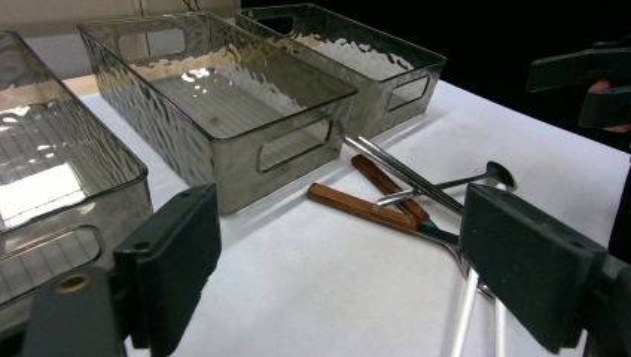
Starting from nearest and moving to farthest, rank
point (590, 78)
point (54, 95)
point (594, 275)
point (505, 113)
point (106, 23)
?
point (594, 275) < point (590, 78) < point (54, 95) < point (106, 23) < point (505, 113)

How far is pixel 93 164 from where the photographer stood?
279 millimetres

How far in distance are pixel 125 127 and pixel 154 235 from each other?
1.052ft

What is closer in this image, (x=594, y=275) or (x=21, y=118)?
(x=594, y=275)

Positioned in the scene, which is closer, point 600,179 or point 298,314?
point 298,314

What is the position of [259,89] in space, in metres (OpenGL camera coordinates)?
(-0.068, 0.111, -0.405)

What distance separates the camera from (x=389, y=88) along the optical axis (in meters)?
0.340

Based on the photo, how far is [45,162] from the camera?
0.903 ft

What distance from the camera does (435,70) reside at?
40.0 centimetres

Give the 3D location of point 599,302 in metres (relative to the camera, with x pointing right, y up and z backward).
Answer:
(0.053, -0.023, -0.059)

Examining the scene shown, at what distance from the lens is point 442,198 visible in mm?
292

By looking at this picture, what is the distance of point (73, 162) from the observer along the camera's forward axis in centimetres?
28.0

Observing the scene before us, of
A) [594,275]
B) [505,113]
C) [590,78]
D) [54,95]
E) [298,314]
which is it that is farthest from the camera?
[505,113]

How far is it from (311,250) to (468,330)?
0.120 meters

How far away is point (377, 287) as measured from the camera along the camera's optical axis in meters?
0.230

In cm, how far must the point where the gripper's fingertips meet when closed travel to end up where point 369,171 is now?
21.1

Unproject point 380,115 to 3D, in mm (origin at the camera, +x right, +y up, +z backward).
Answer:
(75, 71, -363)

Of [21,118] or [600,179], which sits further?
[600,179]

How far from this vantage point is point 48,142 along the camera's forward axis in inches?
11.66

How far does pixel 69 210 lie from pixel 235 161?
0.102 metres

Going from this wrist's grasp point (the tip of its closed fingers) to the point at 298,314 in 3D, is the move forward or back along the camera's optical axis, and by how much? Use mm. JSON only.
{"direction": "forward", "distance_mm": 95}

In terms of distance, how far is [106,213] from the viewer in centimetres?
17.0

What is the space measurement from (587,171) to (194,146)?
0.456 metres

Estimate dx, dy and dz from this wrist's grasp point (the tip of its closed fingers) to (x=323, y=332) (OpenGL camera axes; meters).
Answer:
(-0.005, -0.090, -0.088)

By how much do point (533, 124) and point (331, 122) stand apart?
0.366m

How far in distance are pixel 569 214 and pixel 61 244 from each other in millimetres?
443

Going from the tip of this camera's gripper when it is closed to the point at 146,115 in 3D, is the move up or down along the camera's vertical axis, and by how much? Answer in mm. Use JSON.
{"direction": "up", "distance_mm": 63}
